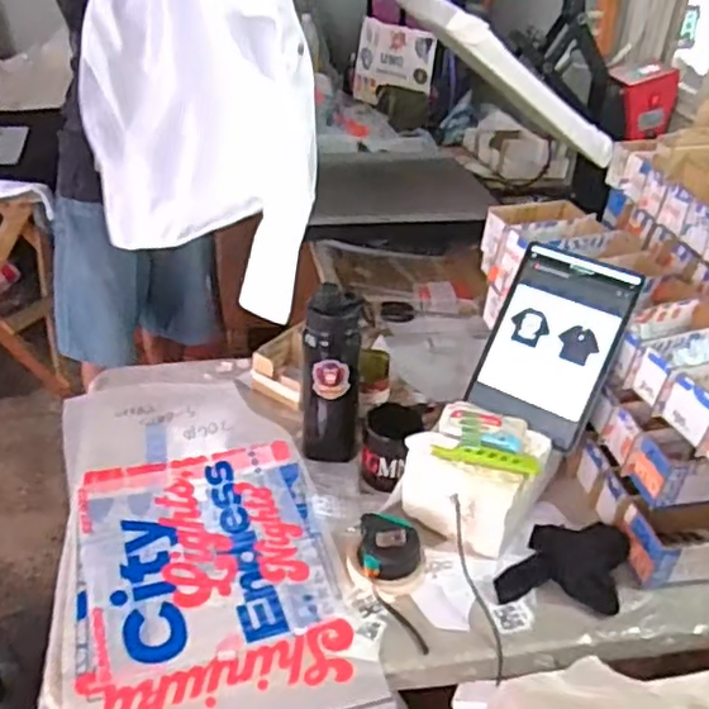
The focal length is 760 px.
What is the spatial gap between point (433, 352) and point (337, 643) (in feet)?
1.97

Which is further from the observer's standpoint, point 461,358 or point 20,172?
point 20,172

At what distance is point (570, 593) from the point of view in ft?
2.92

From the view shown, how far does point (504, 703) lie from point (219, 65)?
98.9 centimetres

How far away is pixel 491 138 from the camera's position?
2.18m

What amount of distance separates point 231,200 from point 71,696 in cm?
81.9

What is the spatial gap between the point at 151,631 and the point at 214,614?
7.0 cm

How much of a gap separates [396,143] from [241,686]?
6.097 ft

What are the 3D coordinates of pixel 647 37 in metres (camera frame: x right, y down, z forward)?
(0.734, -0.795, 1.893)

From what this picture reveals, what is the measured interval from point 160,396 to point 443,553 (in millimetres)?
498

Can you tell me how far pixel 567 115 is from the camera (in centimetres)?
152.5

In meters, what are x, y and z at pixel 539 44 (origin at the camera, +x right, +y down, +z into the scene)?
(0.403, -0.672, 1.640)

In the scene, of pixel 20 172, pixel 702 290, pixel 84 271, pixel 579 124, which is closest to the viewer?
pixel 702 290

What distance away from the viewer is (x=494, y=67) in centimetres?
142.3

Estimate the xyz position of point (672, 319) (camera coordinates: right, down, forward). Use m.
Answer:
(0.434, -0.048, 1.031)

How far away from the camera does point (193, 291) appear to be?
1.90 metres

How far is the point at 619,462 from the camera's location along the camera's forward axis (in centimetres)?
96.8

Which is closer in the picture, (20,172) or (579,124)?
(579,124)

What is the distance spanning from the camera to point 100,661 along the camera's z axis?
0.79 meters

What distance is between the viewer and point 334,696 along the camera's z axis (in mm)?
789

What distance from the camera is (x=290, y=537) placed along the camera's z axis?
3.110ft

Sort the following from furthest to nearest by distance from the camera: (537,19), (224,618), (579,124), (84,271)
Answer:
(537,19) > (84,271) > (579,124) > (224,618)
